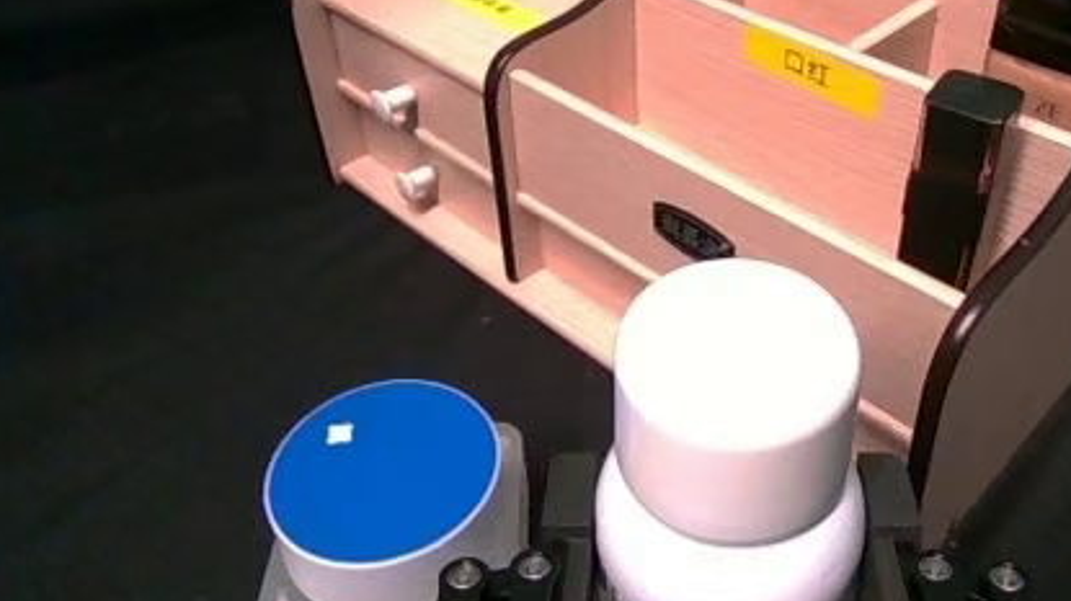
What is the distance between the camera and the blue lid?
roughly 23.3 cm
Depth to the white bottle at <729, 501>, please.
roughly 12.9 cm
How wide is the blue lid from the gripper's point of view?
roughly 5.3 cm
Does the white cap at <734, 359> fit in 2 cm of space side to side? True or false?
false
